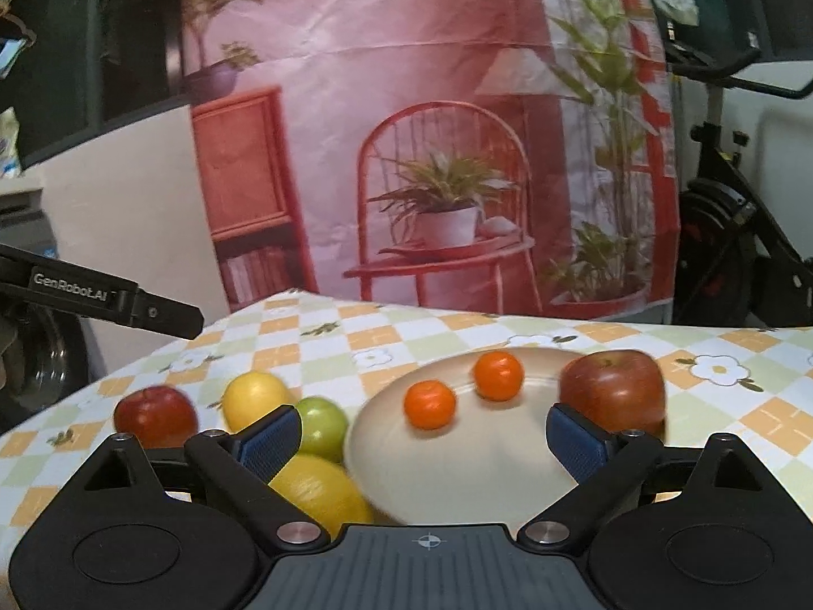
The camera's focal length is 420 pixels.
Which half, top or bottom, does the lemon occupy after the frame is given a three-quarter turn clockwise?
Bottom.

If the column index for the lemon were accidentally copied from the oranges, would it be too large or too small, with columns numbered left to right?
Too large.

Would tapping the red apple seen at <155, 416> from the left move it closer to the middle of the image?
Yes.

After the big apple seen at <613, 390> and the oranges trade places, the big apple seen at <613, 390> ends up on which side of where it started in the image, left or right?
Left.

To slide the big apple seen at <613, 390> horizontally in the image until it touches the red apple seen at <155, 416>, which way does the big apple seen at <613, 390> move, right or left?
Left.

